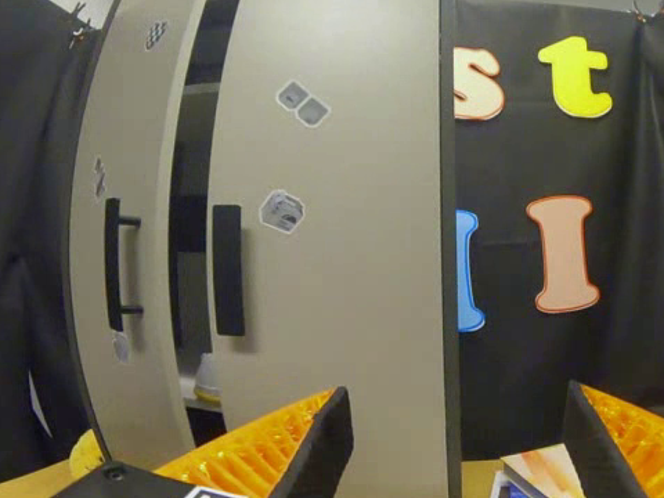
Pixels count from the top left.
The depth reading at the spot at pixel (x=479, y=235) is 987 millimetres.
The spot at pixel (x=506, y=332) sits 970 millimetres from the camera.
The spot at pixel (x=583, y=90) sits 950 millimetres from the camera.
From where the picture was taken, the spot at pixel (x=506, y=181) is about 980 millimetres away.
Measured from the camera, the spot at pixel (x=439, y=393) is 459 millimetres away.
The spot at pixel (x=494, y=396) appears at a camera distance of 978 millimetres.
